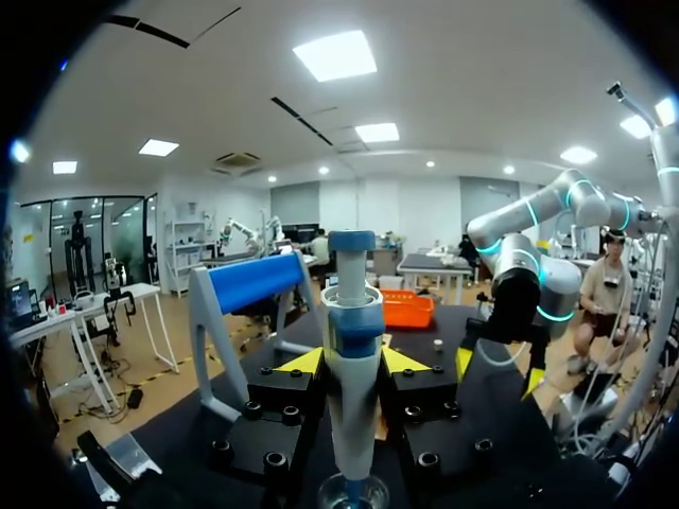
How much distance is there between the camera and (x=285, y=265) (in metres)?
0.459

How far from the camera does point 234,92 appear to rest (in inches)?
61.87

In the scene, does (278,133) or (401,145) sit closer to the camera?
(278,133)

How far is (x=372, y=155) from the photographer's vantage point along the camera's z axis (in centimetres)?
383.1

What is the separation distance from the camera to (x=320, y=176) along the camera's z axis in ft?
17.443

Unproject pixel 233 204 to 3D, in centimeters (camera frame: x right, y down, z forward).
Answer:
(-297.8, -156.7, 503.4)

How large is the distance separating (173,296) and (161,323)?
296.6cm

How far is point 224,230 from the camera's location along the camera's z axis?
2.642 meters

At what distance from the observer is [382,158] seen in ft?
13.153

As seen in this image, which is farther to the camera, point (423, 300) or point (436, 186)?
point (436, 186)

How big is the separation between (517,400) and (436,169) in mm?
5143

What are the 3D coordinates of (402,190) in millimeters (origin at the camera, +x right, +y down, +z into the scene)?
(1260, -1843, 5203)

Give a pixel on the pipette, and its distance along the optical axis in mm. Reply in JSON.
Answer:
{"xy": [351, 302], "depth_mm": 81}

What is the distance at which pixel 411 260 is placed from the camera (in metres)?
2.435

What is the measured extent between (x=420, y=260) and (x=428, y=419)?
8.151 feet

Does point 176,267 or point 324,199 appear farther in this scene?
point 324,199

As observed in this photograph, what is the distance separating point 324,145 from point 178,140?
8.070 ft

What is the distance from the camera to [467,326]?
28.1 cm
